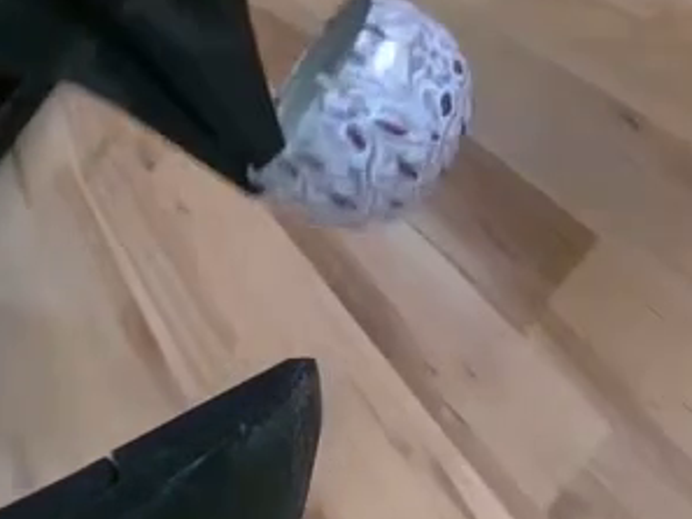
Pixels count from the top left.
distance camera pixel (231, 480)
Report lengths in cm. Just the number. 8.3
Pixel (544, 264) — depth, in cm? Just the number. 26.2
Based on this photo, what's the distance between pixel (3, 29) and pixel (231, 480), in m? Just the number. 0.161
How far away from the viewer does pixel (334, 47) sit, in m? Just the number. 0.208
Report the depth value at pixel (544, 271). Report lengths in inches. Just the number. 10.3
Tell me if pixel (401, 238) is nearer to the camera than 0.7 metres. Yes.
